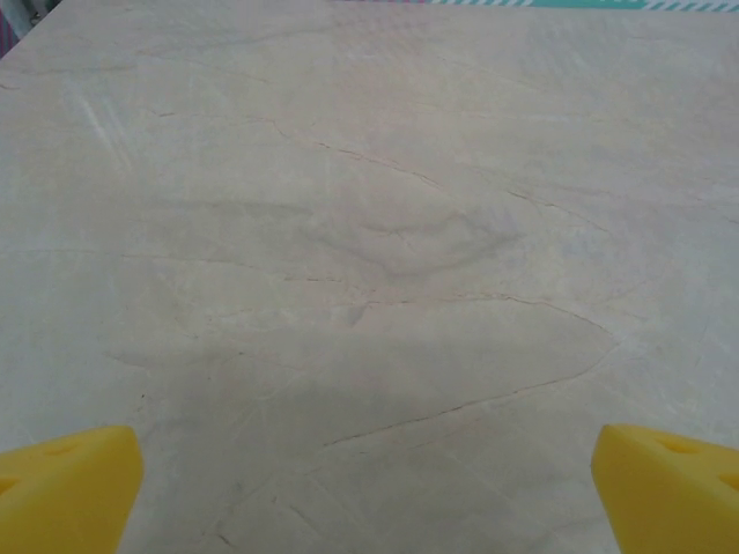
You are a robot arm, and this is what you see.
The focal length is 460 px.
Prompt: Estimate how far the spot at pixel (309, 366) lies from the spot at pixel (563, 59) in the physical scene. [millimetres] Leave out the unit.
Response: 269

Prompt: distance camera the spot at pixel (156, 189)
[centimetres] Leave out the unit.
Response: 22.7

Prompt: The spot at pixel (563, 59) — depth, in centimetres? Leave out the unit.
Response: 30.2

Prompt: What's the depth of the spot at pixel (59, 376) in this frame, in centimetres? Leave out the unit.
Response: 16.6

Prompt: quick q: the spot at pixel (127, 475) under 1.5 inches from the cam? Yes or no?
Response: No

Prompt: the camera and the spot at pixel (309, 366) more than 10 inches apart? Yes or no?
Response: No

